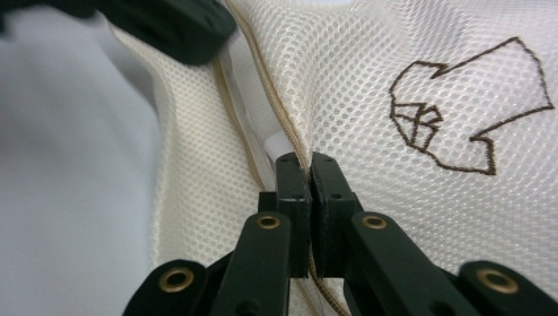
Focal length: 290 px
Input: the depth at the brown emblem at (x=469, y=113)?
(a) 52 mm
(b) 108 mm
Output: b
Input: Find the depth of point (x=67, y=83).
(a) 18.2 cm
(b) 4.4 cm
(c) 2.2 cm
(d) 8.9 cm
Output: a
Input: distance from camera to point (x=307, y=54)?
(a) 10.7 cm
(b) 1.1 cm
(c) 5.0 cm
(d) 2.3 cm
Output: a
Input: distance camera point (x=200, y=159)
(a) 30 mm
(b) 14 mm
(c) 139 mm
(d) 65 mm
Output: c
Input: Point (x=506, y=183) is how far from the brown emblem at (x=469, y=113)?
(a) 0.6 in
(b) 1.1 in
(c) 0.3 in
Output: b
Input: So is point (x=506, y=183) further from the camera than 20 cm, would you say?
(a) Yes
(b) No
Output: b
